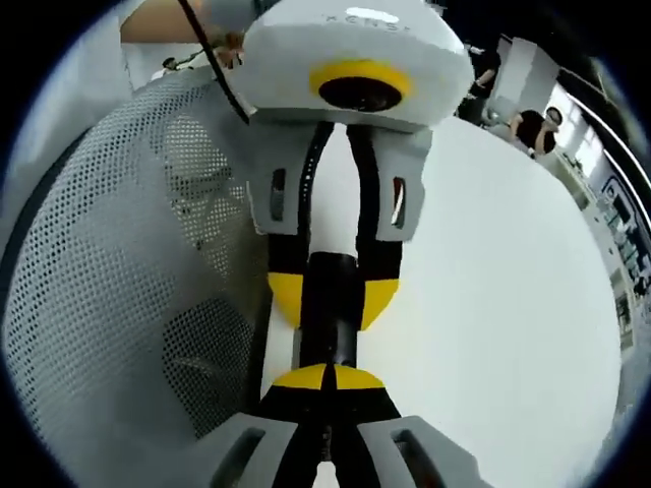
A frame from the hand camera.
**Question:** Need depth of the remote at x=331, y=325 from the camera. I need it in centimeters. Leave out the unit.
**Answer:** 13.8

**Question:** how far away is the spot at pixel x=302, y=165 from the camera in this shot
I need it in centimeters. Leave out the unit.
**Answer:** 9.4

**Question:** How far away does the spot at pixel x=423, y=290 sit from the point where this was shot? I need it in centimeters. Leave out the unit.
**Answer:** 17.4

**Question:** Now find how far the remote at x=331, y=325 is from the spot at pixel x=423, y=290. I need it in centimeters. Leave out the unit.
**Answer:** 9.2

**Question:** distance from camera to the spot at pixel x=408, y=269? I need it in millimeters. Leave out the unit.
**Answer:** 184

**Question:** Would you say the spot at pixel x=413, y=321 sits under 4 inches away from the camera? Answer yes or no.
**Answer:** no

